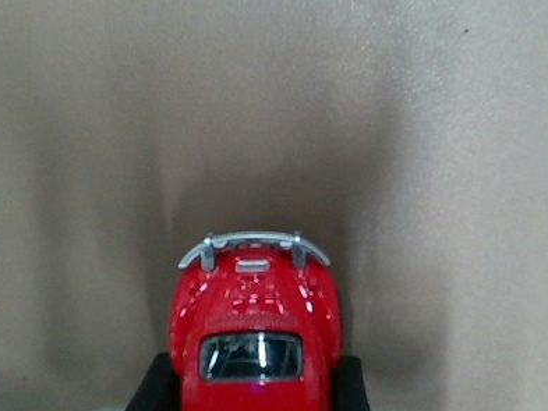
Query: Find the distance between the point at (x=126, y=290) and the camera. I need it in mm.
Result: Approximately 159 millimetres.
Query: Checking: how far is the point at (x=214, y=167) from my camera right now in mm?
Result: Approximately 150 millimetres.
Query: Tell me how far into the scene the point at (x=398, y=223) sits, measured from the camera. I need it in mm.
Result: Approximately 151 millimetres.
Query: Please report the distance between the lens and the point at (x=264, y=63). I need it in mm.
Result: Approximately 144 millimetres.
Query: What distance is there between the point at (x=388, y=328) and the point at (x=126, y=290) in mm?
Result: Approximately 77 millimetres.
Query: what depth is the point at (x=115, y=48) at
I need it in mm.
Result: Approximately 145 millimetres.
